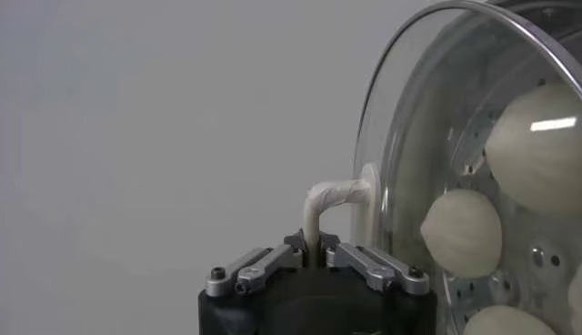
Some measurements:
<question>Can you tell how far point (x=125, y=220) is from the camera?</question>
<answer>50.7 cm.</answer>
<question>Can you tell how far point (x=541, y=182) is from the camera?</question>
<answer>16.4 cm.</answer>
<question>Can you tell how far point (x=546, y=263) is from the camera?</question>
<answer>20.4 cm.</answer>
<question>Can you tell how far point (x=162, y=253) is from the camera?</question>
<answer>51.1 cm.</answer>
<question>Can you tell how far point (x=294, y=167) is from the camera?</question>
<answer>52.5 cm.</answer>
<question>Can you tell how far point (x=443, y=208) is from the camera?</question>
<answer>25.8 cm.</answer>
